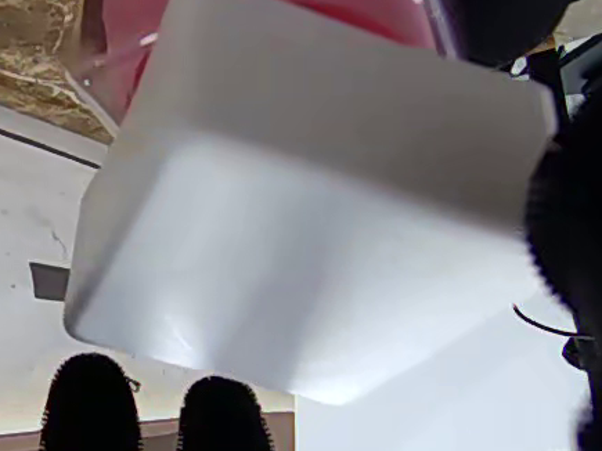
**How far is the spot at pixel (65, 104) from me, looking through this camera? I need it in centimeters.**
79.1cm.

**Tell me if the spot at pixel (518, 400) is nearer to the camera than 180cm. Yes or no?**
Yes

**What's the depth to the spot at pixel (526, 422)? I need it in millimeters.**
Maybe 1447mm.

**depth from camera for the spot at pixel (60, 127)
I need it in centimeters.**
I'd say 84.8cm.

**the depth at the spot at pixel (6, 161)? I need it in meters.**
Somewhere near 0.716m.

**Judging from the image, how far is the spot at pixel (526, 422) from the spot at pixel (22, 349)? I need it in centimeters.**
That's roughly 106.7cm.

